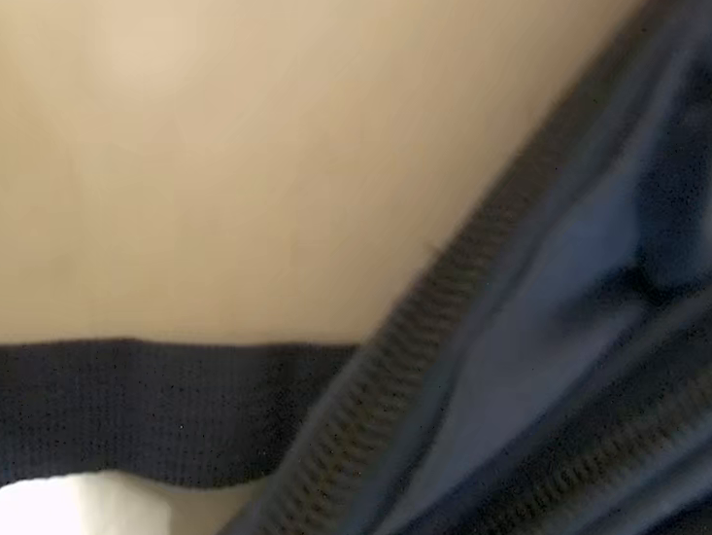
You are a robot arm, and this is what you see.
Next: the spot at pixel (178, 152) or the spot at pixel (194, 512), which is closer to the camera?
spot at pixel (178, 152)
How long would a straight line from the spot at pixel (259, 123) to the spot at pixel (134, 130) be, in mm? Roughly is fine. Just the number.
19
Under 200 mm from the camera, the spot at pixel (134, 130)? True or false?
true
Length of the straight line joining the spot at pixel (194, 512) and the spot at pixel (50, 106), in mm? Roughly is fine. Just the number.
72
